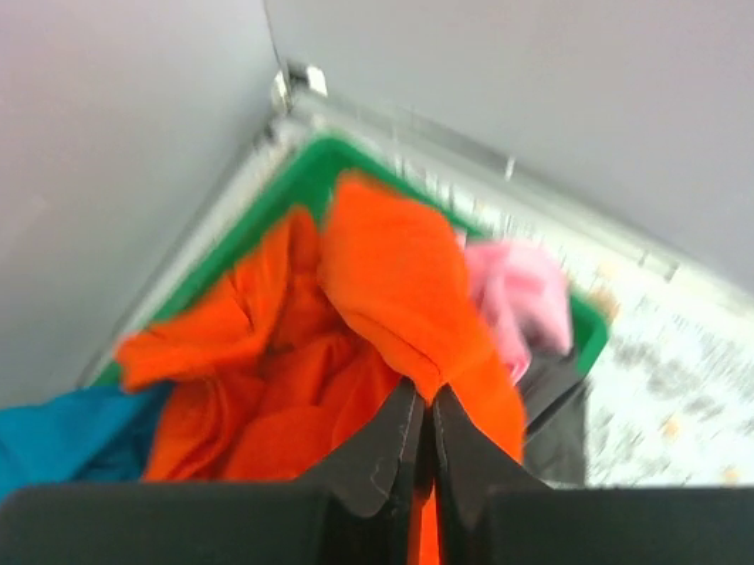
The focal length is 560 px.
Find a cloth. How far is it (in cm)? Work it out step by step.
Position in the image: (518, 286)
Opposite edges: (497, 241), (548, 350)
Size in the image = √((548 − 497)² + (350 − 241)²) = 120 px
Actual size ≈ 8.3 cm
Depth = focal length × actual size / size in the image = 560 × 8.3 / 120 = 38.7 cm
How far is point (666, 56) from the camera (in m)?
0.307
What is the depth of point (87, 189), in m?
0.325
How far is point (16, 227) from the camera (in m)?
0.292
